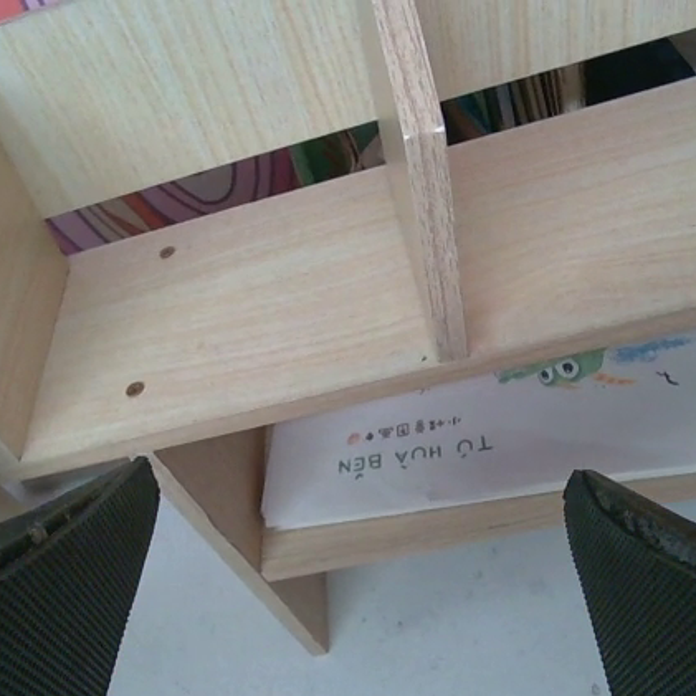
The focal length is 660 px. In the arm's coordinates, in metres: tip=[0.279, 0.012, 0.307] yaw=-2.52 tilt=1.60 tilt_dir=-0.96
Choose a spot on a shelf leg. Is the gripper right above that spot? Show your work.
Shelf leg: pixel (209, 478)
Where the gripper would land: (410, 584)
Gap right in the image ≈ -0.108 m
Gap up in the image ≈ 0.095 m
Image right, in the arm's axes = (cos(yaw), sin(yaw)) = (cos(-2.52), sin(-2.52)) = (-0.813, -0.582)
Image up, in the arm's axes = (-sin(yaw), cos(yaw)) = (0.582, -0.813)
Move = gap right · image right + gap up · image up = -0.108 · (-0.813, -0.582) + 0.095 · (0.582, -0.813) = (0.143, -0.014) m
Goal = tip + move = (0.279, 0.012) + (0.143, -0.014) = (0.422, -0.002) m
Distance to move = √(0.143² + (-0.014)²) = 0.144 m
Lined up (within 0.02 m)? 0.144 ≥ 0.02, so no
